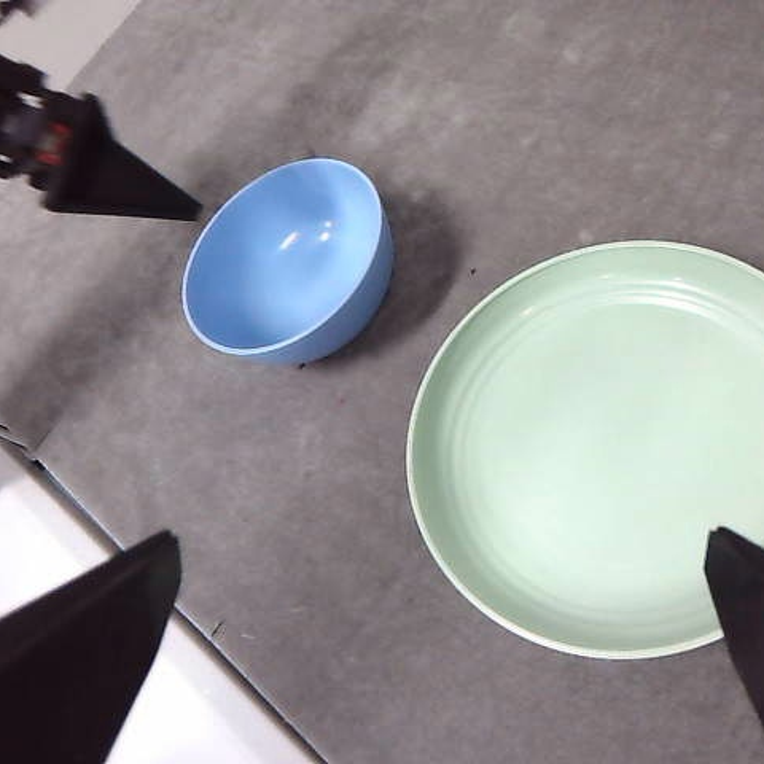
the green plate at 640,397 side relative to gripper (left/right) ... right
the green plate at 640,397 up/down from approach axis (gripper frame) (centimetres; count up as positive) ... -6.1
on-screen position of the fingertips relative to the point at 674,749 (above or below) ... above
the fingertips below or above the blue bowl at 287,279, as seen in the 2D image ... below
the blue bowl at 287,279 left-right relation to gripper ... left
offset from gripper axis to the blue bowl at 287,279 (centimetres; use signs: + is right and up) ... (-10.2, -3.6)
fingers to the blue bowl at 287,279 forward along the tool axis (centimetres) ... 35.8
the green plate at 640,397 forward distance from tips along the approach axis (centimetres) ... 21.5
